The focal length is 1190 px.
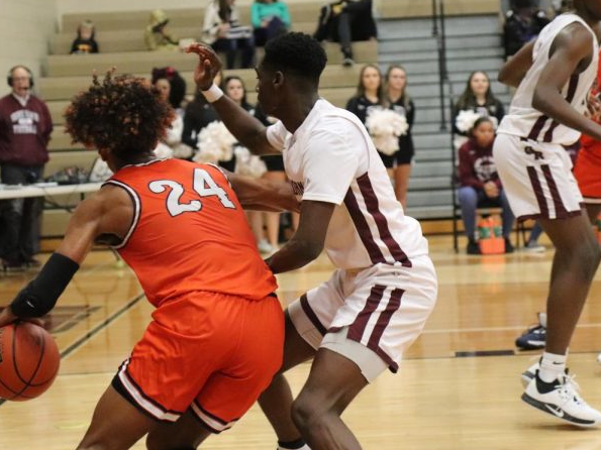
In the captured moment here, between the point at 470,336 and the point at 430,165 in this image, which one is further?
the point at 430,165

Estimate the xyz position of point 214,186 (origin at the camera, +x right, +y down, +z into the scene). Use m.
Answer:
(-0.25, -0.11, 3.44)

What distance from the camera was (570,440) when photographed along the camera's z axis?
15.1 feet

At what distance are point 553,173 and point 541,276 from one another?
14.0ft

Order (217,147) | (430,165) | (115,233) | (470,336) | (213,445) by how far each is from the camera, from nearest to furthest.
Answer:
(115,233) < (213,445) < (470,336) < (217,147) < (430,165)

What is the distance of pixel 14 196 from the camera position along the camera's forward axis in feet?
31.8

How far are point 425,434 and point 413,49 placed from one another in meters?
10.4

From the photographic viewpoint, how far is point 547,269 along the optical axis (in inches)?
371

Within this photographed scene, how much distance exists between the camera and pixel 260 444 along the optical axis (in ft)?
15.6

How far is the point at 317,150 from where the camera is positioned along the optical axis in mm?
3326

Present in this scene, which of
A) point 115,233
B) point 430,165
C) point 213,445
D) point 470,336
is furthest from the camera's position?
point 430,165

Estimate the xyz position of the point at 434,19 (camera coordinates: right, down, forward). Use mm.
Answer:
(1635, -2501, 14441)

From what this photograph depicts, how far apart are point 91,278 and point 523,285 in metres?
3.62

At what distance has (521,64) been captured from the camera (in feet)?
16.8

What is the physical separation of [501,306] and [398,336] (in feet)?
14.6

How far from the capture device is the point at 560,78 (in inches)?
183

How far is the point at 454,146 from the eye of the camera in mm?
11710

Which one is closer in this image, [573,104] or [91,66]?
[573,104]

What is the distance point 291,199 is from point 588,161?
9.53 feet

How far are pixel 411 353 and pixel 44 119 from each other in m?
5.54

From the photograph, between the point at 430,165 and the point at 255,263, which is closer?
the point at 255,263

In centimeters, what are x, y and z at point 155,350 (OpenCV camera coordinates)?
(-39, 34, 321)

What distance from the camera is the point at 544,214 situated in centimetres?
484
